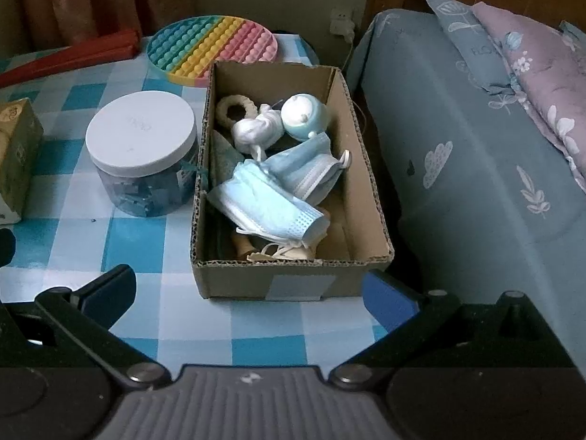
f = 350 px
Set down on a tray, which would leave more free space on it, the jar or the pale blue round toy?
=> The pale blue round toy.
If someone assumed the pale blue round toy was exactly as large as the jar, would they overestimate or underestimate the size of the pale blue round toy?
=> Overestimate.
Poking the jar so it drifts toward the pale blue round toy: left or right side, as the camera sees it?
=> Left.
Copying the photo's arrangement of the jar and the pale blue round toy onto a shelf, which side would the pale blue round toy occupy, right or left?
=> Right.
To move the blue checked cloth near (72,234) toward the middle of the image, do I slide it left or right?
=> Right.
